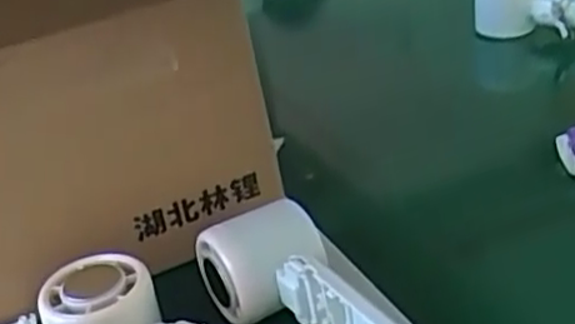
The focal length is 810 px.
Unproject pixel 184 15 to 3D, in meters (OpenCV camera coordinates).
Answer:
(-0.054, -0.076, 0.427)

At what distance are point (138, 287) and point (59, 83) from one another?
0.106 meters

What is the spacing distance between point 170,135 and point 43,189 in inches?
2.90

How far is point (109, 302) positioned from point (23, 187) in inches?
3.17

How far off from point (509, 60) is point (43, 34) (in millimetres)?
509

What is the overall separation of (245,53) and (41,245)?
0.157m

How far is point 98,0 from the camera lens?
38.3cm

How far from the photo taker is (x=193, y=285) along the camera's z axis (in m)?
0.502

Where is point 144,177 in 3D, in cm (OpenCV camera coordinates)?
(-8.0, 0.8, 45.0)

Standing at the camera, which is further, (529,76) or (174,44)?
(529,76)

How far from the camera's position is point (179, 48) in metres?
0.428

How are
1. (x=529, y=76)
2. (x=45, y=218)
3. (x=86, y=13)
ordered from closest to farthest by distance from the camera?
(x=86, y=13)
(x=45, y=218)
(x=529, y=76)

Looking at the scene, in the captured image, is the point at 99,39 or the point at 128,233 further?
the point at 128,233

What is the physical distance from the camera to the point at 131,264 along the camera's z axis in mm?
410

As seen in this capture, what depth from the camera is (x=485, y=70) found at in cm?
81.1

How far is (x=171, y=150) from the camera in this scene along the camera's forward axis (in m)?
0.452

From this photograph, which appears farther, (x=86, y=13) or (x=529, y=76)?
(x=529, y=76)

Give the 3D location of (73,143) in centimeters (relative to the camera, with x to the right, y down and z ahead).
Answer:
(-11.0, -0.9, 41.4)

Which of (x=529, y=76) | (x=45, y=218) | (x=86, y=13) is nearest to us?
(x=86, y=13)

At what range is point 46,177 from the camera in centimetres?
42.0

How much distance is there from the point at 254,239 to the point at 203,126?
7.4 centimetres

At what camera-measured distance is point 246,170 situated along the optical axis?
0.491m

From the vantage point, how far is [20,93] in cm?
38.7
